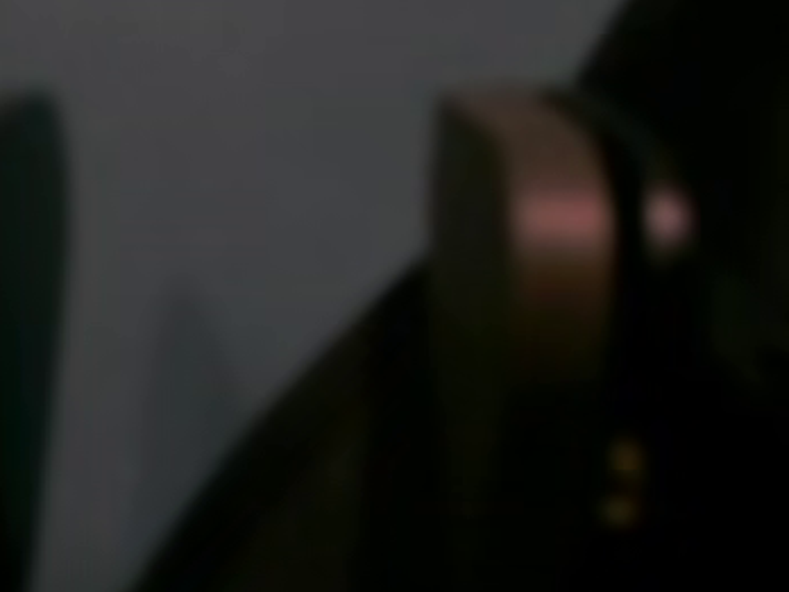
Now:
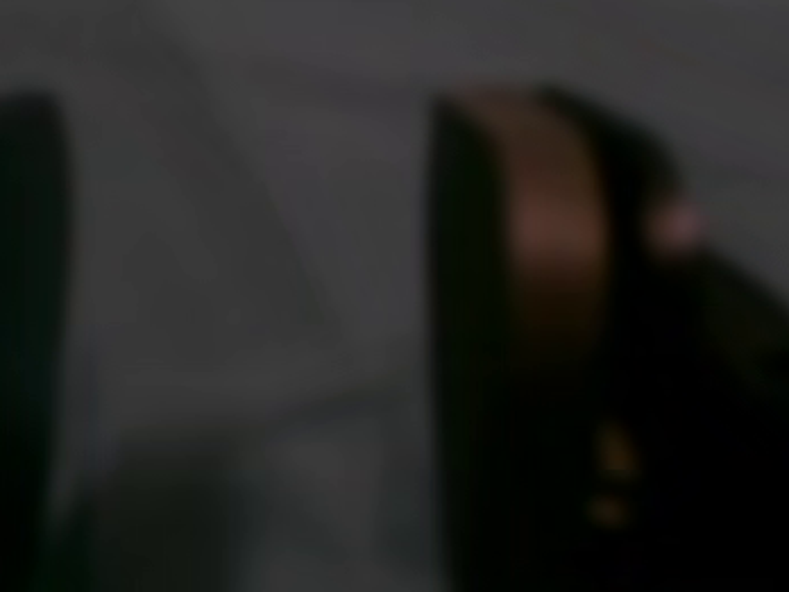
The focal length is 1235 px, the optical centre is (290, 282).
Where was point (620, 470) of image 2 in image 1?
on the gripper
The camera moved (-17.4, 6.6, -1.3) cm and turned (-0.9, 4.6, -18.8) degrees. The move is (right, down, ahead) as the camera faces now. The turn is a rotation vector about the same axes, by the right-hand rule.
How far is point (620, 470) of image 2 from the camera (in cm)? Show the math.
Match in image 1: it moves with the camera, so can't triangulate
Depth ≈ 8.6 cm
